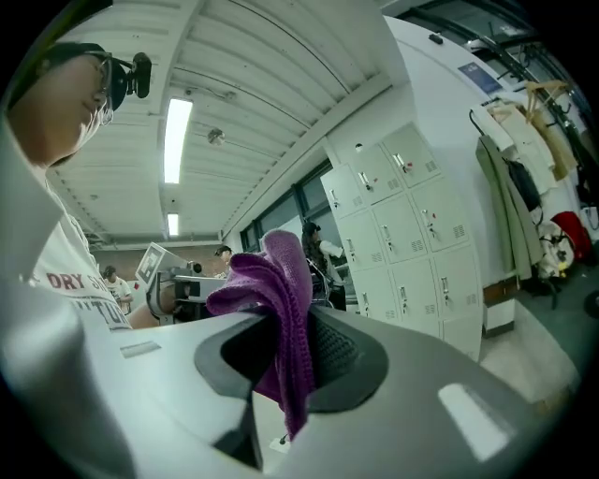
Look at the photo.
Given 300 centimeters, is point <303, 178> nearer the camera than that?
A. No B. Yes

B. Yes

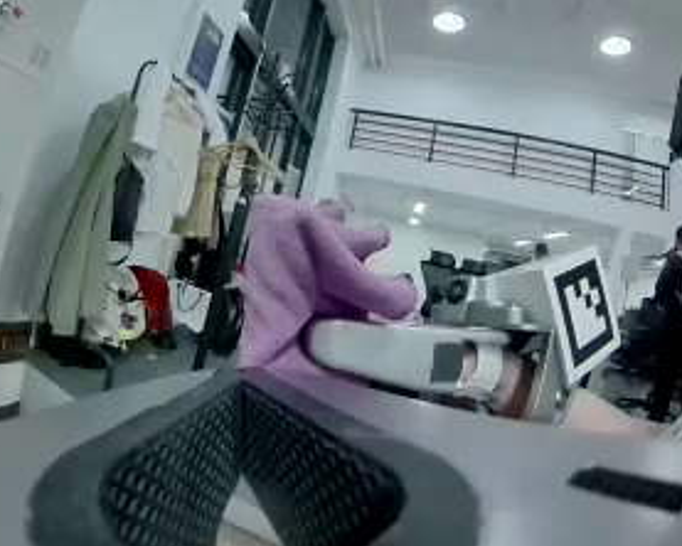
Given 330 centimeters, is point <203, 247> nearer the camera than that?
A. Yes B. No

A. Yes

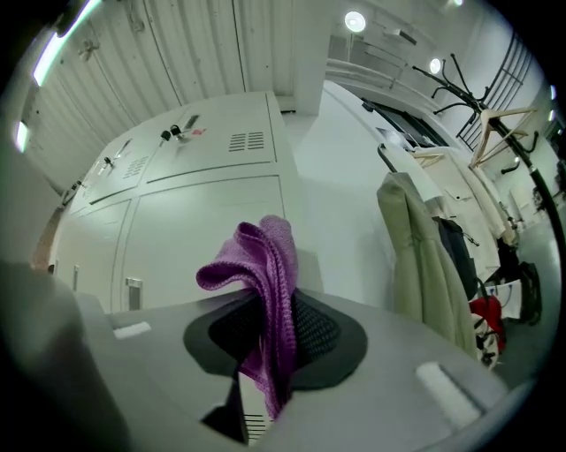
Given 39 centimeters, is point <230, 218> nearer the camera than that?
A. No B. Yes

B. Yes

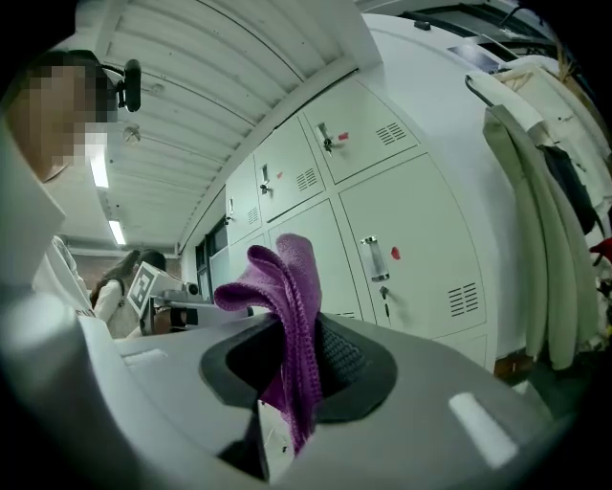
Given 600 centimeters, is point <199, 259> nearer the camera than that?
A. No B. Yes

B. Yes

